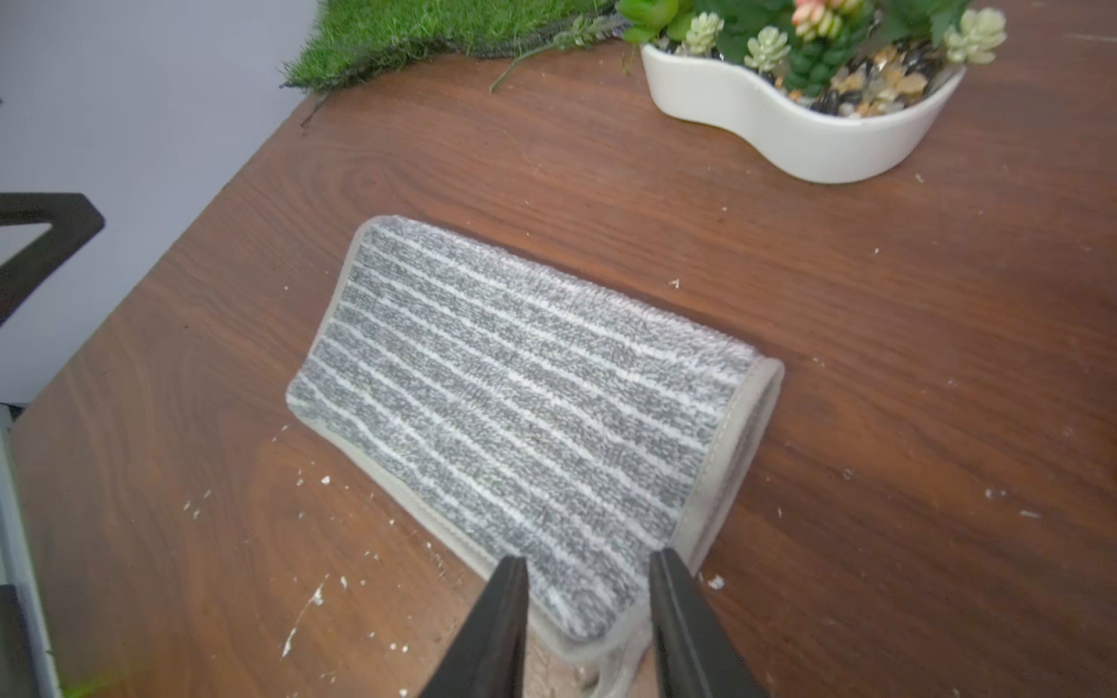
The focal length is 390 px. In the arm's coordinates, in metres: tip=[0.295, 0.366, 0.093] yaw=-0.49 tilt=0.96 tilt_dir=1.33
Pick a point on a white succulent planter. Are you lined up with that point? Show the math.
White succulent planter: at (824, 149)
Where the gripper would land if lowered straight down: (627, 568)
Gap right in the image ≈ 0.101 m
Gap up in the image ≈ 0.156 m
Image right, in the arm's axes = (cos(yaw), sin(yaw)) = (cos(-0.49), sin(-0.49)) = (0.882, -0.471)
Image up, in the arm's axes = (-sin(yaw), cos(yaw)) = (0.471, 0.882)
Move = gap right * image right + gap up * image up = 0.101 * (0.882, -0.471) + 0.156 * (0.471, 0.882) = (0.163, 0.090) m
New position = tip + move = (0.295, 0.366) + (0.163, 0.090) = (0.458, 0.456) m
Length of the move = sqrt(0.163^2 + 0.090^2) = 0.186 m
Lined up (within 0.02 m)? 0.186 >= 0.02, so no
